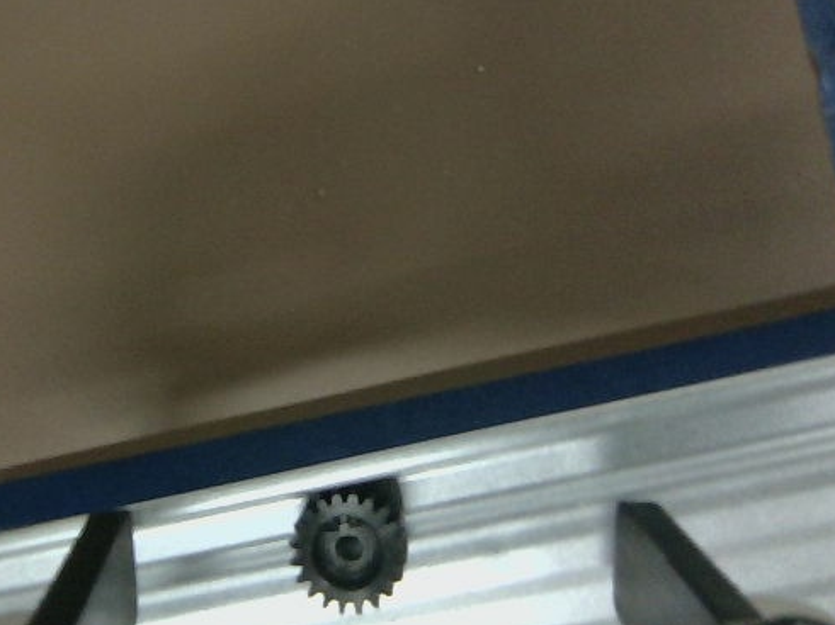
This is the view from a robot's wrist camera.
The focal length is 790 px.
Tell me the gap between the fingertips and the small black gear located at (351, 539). roughly 13mm
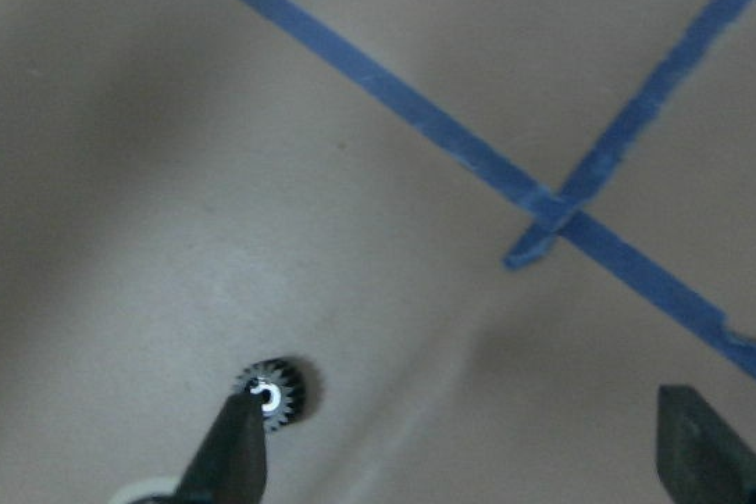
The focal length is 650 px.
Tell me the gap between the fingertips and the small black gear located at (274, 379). roughly 75mm
